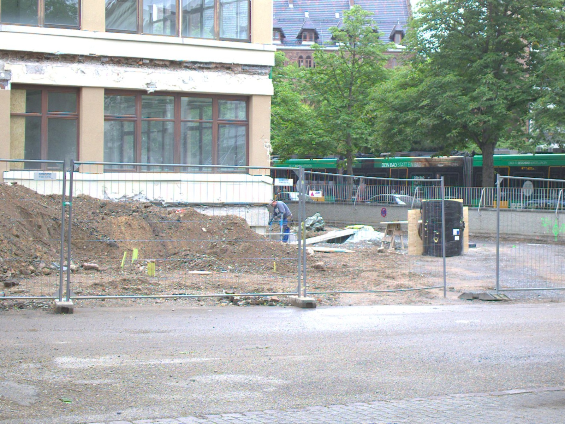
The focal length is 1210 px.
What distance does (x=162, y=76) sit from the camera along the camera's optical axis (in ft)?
123

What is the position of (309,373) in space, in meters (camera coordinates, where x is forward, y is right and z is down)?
(10.88, 0.24, 1.44)

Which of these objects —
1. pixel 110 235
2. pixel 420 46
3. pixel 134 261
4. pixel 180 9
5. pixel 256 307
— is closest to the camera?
pixel 256 307

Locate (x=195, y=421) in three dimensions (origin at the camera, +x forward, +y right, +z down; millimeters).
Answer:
(8373, -603, 1438)

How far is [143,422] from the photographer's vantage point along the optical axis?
27.2 feet

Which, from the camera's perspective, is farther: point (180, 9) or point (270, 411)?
point (180, 9)

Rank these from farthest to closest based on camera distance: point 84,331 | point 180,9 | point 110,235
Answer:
point 180,9 → point 110,235 → point 84,331

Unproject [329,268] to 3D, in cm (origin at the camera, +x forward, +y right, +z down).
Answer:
(2517, 99, 116)

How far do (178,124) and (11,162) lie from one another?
5598mm

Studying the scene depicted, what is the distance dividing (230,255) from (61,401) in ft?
56.2

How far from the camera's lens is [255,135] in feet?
129

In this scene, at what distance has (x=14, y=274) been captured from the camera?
20593 mm

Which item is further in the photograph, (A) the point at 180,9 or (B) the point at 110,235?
(A) the point at 180,9

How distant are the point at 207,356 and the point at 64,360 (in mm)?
1422

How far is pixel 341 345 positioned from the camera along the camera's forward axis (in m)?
13.0

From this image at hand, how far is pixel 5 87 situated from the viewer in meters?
35.0

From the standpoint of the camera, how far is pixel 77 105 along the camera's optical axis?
3833cm

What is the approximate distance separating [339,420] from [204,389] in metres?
1.73

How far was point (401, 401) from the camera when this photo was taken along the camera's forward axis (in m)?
9.42

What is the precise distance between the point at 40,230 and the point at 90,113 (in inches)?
497

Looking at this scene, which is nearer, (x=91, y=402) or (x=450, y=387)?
(x=91, y=402)

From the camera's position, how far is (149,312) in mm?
16335

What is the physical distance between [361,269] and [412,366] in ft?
46.7
